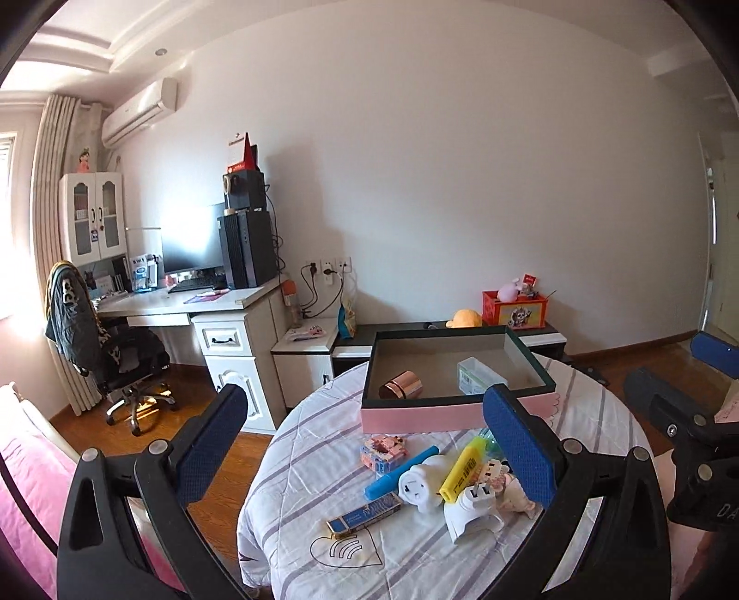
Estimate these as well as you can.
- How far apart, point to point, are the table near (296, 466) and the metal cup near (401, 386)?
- I get 18.9 centimetres.
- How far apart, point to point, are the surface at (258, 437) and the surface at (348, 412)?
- I get 115.1 centimetres.
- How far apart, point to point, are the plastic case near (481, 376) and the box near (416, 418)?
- I get 11.0 centimetres.
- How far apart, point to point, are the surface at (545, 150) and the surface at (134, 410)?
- I get 297.7 centimetres.
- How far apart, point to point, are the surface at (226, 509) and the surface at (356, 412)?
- I get 97.3 centimetres.
